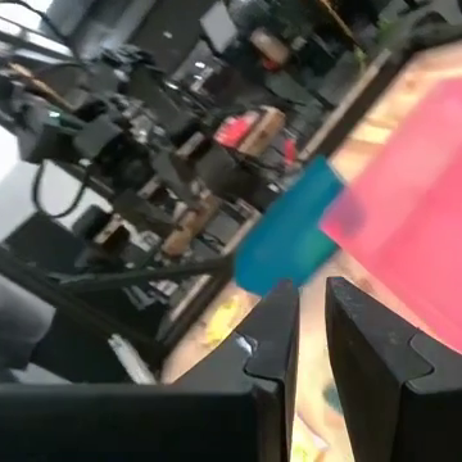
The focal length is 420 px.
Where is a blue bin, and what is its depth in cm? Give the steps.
Pixel: (284, 250)
Endpoints: (245, 289), (343, 184)
Span in the image = sqrt((343 - 245)**2 + (289 - 184)**2) = 144 px
Actual span ~ 17.6 cm
Distance from the camera = focal length * actual span / span in the image = 420 * 17.6 / 144 = 51.3 cm
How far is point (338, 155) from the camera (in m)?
0.72
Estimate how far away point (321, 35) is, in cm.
430.2
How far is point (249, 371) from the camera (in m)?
0.06
